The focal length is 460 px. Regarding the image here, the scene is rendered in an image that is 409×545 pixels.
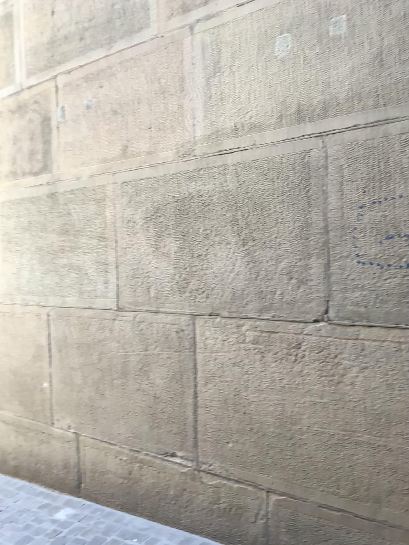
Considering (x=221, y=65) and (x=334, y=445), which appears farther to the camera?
(x=221, y=65)

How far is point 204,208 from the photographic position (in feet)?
8.42

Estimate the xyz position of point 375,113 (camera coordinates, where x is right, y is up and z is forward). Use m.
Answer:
(0.75, 0.70, 2.02)

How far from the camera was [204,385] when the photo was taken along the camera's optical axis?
2.61 metres

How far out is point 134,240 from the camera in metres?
2.88

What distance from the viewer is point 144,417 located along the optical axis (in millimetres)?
2889

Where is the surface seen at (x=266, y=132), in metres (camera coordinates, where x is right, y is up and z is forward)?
(0.31, 0.71, 2.33)

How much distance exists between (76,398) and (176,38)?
2467mm

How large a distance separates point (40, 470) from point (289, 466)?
217 cm

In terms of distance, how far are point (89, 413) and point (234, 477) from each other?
1.19 meters

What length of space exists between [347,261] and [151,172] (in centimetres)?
131

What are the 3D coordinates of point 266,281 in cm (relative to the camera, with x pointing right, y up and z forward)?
(32, -5, 237)

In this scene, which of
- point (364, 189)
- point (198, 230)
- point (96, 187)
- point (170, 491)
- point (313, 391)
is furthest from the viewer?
point (96, 187)

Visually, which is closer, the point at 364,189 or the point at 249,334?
the point at 364,189

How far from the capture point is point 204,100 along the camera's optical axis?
2541 millimetres

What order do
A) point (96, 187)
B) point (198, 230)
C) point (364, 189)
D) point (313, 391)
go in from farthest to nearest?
point (96, 187) → point (198, 230) → point (313, 391) → point (364, 189)

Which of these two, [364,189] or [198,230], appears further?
[198,230]

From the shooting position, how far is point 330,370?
2.18 metres

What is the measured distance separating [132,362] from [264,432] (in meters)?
0.98

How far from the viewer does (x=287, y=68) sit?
2252mm

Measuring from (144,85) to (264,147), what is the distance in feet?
3.13

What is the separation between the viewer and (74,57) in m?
3.14

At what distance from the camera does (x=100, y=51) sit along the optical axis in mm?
3006
